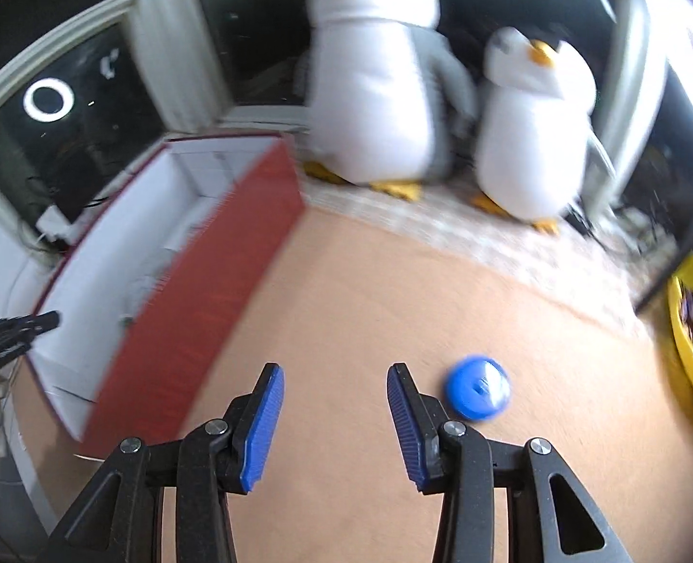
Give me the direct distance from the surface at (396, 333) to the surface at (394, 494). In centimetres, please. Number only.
13.1
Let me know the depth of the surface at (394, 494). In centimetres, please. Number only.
17.2
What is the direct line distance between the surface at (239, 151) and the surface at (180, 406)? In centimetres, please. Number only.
26.2
